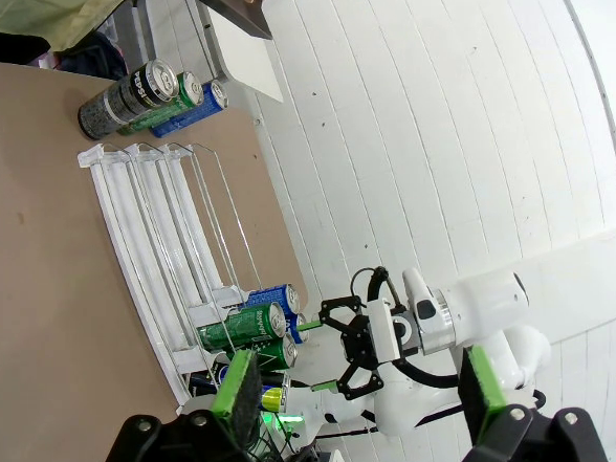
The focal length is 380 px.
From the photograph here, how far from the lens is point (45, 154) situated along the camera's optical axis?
369 mm

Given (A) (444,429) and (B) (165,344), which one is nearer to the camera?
(B) (165,344)

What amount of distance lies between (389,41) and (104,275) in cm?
183.1

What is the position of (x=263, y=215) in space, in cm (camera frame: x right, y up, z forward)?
(-11.5, 4.1, 97.4)

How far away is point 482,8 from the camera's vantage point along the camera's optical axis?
1615mm

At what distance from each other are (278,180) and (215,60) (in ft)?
3.261

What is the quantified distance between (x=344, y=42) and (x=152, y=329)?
5.916 ft

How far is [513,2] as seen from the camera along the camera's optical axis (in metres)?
1.561

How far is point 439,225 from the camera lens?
6.297ft

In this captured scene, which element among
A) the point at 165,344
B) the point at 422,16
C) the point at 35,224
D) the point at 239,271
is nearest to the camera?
the point at 35,224

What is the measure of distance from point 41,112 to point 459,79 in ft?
6.119

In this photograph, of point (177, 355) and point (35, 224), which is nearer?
point (35, 224)

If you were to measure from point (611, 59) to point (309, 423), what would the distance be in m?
2.348

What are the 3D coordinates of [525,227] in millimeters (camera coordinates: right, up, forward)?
(1171, 29, 1814)

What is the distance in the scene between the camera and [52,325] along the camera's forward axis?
328mm

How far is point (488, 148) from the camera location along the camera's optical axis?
177.9 cm

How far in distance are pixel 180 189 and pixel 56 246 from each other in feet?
0.947

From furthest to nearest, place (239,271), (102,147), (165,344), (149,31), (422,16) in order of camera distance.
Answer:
(149,31), (422,16), (239,271), (165,344), (102,147)

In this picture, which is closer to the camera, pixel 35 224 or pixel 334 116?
pixel 35 224

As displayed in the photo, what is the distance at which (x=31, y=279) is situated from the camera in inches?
12.51

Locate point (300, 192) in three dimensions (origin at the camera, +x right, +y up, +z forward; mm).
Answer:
(-43, 212, 2049)

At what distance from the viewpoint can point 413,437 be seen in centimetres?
218.7

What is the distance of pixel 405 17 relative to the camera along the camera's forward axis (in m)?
1.721
